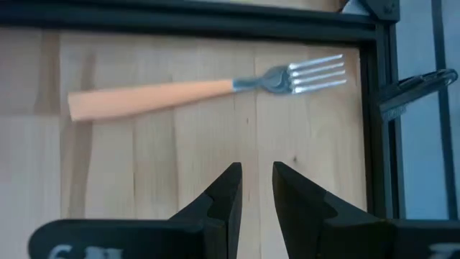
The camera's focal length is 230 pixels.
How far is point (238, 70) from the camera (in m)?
0.186
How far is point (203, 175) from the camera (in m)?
0.178
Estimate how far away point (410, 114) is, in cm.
22.5
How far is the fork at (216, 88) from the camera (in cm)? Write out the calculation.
Real size: about 21.6 cm
Opposite edges: (70, 109), (344, 70)
Apparent size = sqrt((344 - 70)^2 + (109 - 70)^2) = 277 px
Distance = focal length * real size / apparent size = 230 * 21.6 / 277 = 17.9 cm
